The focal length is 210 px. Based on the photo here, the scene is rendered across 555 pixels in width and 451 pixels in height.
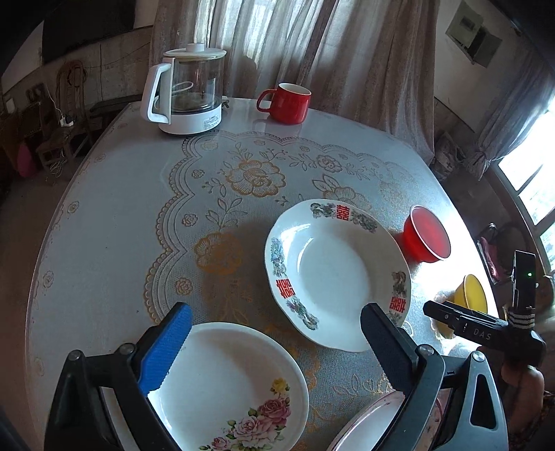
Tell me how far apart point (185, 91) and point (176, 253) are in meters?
0.283

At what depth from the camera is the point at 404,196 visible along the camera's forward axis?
414 millimetres

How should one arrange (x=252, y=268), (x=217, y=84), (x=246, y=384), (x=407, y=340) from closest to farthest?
(x=407, y=340), (x=246, y=384), (x=252, y=268), (x=217, y=84)

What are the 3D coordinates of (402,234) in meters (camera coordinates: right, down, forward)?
(0.232, -0.015, 0.344)

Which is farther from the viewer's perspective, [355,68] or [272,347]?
[355,68]

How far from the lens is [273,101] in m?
0.416

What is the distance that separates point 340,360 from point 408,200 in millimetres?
383

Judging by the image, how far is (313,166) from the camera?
0.377 m

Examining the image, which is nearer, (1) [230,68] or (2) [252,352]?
(2) [252,352]

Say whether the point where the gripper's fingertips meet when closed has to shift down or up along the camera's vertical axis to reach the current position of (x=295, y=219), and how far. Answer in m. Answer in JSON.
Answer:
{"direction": "up", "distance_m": 0.062}

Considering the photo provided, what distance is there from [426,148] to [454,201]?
2.993ft

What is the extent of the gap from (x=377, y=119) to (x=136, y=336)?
5.895 ft

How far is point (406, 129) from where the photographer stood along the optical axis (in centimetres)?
132.9

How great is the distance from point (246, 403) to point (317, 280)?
0.522 ft

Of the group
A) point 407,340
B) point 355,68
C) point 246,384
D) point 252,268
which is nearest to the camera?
point 407,340

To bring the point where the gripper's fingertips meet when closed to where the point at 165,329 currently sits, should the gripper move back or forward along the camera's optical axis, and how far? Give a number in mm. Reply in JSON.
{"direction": "back", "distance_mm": 48}

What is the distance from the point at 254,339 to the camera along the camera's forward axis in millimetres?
178

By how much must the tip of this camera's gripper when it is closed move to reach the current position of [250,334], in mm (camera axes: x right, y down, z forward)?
(-23, 48, 47)

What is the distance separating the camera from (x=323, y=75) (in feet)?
3.951

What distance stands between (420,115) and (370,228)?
1.834 meters

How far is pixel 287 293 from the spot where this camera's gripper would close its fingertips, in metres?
0.078

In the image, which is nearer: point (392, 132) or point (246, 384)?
point (246, 384)

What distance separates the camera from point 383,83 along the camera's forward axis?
43.16 inches

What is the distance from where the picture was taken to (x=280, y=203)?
30.6 cm

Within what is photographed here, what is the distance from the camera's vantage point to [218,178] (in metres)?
0.304

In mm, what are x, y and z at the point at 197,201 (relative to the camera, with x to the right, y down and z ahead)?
(-107, -56, 274)

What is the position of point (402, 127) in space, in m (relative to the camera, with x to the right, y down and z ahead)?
(1.019, -0.925, 1.308)
